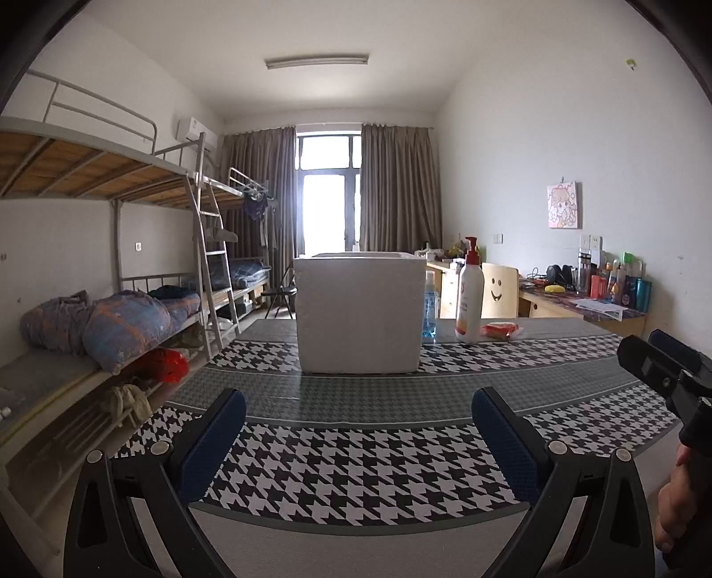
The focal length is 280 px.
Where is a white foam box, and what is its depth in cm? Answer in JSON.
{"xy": [359, 303], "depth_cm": 35.6}
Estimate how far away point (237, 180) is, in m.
2.497
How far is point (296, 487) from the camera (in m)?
0.182
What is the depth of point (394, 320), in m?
0.363
